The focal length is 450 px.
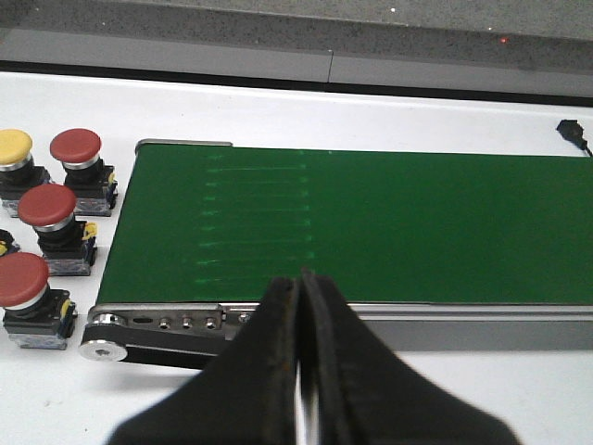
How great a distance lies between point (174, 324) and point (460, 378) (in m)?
0.213

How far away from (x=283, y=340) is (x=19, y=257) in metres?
0.275

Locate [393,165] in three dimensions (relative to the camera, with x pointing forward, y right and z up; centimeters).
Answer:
(38.8, 8.2, 3.1)

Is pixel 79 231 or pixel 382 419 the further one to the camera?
pixel 79 231

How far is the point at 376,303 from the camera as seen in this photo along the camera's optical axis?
0.300 metres

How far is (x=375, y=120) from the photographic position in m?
0.540

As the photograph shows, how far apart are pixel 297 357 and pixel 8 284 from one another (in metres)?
0.256

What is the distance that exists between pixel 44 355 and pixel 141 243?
11.0cm

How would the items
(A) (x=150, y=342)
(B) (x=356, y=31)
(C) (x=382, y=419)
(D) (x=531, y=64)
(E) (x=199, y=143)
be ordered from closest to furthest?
(C) (x=382, y=419)
(A) (x=150, y=342)
(E) (x=199, y=143)
(B) (x=356, y=31)
(D) (x=531, y=64)

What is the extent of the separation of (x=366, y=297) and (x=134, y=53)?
40.3 centimetres

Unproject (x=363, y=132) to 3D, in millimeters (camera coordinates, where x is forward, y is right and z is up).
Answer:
(524, 76, 80)

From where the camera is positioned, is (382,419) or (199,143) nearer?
(382,419)

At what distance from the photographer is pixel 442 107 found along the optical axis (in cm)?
56.8

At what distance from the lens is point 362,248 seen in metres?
0.328

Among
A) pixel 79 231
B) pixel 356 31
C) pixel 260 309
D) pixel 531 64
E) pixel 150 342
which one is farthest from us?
pixel 531 64

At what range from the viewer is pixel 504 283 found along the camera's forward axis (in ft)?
1.045

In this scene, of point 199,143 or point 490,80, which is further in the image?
point 490,80

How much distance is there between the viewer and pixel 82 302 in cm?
35.6

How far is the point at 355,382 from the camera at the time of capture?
0.218 ft

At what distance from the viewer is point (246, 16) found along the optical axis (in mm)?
491

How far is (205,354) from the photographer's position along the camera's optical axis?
28.8 centimetres

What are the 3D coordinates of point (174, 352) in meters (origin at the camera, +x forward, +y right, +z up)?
(0.291, -0.078, -0.096)

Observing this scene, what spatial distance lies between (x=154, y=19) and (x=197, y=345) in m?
0.368
